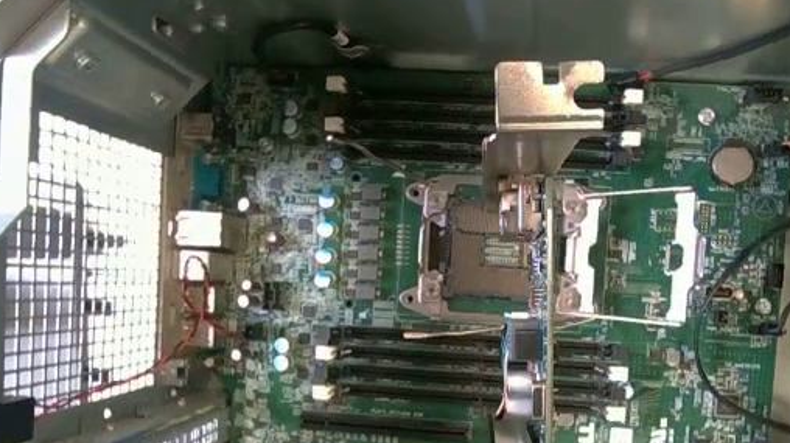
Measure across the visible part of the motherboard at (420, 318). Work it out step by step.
Physical size ≈ 28.3 cm
Opposite edges: (222, 316), (768, 323)
Size in the image = √((768 - 222)² + (323 - 316)²) = 546 px
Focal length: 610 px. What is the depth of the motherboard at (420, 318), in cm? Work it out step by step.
Depth = focal length × physical size / size in the image = 610 × 28.3 / 546 = 31.6 cm
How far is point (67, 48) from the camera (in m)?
0.20
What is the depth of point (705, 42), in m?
0.26
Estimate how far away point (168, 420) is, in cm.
27.9
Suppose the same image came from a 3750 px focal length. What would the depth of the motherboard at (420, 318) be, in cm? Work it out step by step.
Depth = focal length × physical size / size in the image = 3750 × 28.3 / 546 = 194.4 cm
